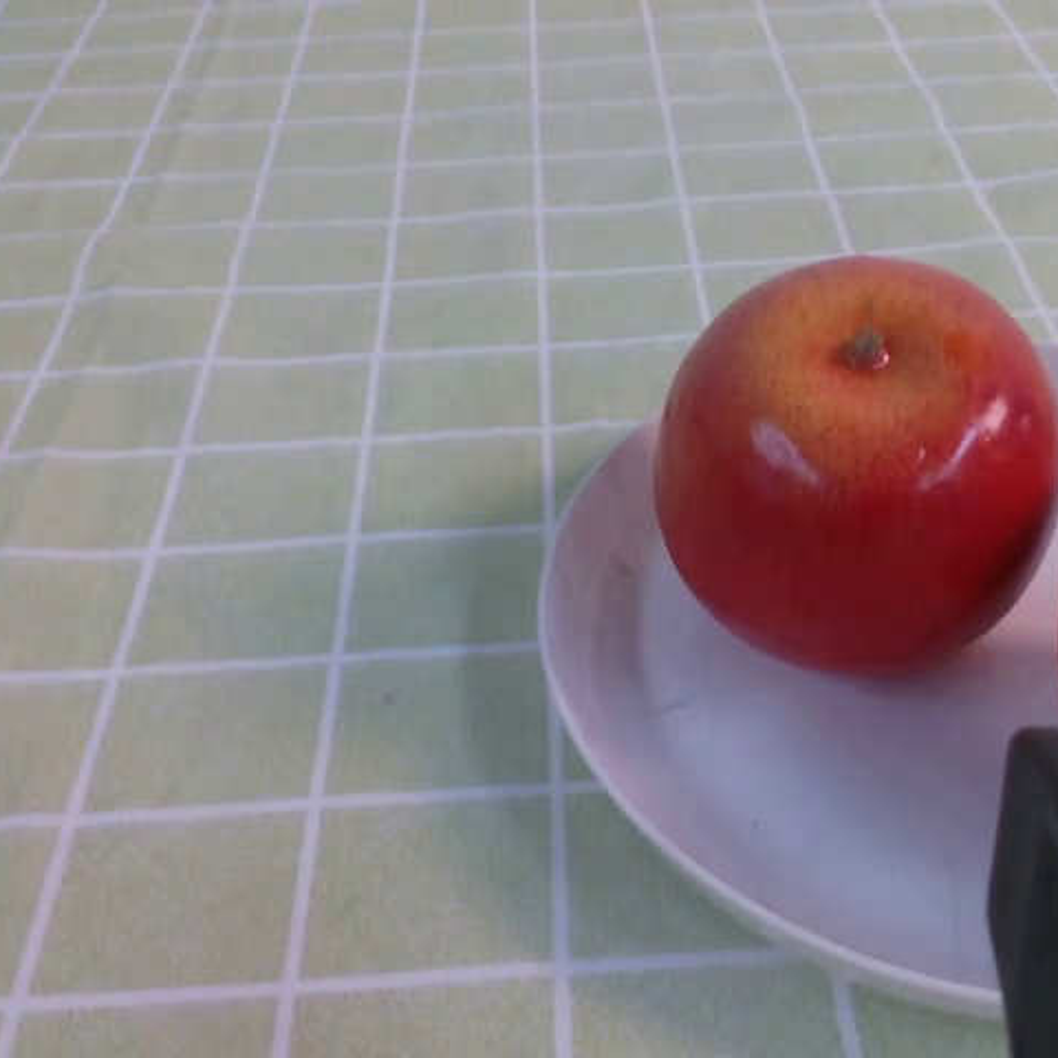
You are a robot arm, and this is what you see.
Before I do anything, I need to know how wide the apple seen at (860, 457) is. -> 77 millimeters.
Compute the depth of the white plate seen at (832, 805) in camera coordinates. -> 258 millimeters.
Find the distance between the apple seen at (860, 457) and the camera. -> 232 millimeters.
